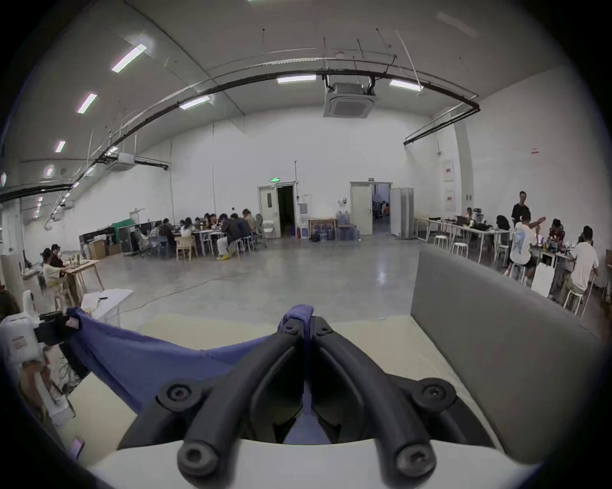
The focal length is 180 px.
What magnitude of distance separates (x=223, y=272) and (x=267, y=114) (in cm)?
640.4

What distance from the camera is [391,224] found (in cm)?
671.3

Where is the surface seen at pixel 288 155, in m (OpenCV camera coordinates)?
(-0.673, -3.487, 6.485)

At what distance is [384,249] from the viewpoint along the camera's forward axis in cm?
495.1

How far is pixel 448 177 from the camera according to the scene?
5.765 m

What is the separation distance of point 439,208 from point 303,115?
7061 mm

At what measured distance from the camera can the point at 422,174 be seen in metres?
6.390

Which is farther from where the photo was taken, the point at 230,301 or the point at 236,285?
the point at 236,285

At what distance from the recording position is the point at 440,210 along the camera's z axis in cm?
664.0

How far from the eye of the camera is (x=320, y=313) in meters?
2.159

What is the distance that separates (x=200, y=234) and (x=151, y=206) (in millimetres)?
5252

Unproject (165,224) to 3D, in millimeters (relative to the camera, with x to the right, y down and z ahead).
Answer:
(-4417, -631, 4602)

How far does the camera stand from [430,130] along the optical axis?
4244mm

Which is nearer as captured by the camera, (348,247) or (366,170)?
(348,247)

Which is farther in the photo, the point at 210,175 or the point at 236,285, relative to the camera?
the point at 210,175

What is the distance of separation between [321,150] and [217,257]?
5358mm

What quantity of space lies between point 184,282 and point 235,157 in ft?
18.272

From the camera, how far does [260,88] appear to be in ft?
14.552

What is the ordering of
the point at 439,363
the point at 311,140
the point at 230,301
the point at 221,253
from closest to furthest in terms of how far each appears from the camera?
the point at 439,363 → the point at 230,301 → the point at 221,253 → the point at 311,140

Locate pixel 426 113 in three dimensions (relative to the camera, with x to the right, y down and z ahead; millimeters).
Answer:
(5347, -5859, 5450)

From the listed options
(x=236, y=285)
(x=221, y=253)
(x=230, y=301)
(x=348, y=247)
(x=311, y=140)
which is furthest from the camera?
(x=311, y=140)

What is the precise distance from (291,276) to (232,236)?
2155 mm

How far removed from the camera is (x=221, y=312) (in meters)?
2.144
